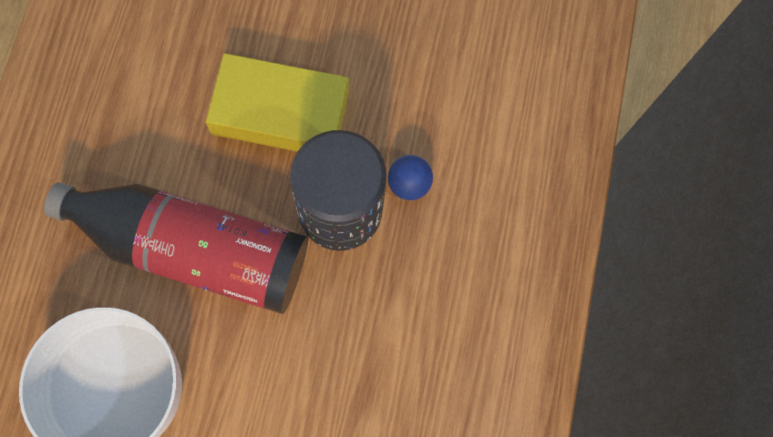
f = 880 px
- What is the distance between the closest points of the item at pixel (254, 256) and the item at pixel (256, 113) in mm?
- 71 mm
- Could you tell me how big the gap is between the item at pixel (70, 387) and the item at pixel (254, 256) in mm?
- 38 mm
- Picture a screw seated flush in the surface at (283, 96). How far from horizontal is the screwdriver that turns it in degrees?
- 90 degrees
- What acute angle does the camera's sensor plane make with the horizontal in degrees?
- 15 degrees
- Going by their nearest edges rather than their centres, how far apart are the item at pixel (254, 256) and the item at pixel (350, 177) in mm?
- 5 mm
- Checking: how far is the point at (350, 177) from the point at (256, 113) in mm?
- 139 mm
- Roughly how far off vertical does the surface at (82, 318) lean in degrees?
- 4 degrees
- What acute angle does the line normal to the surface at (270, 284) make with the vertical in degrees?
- 32 degrees
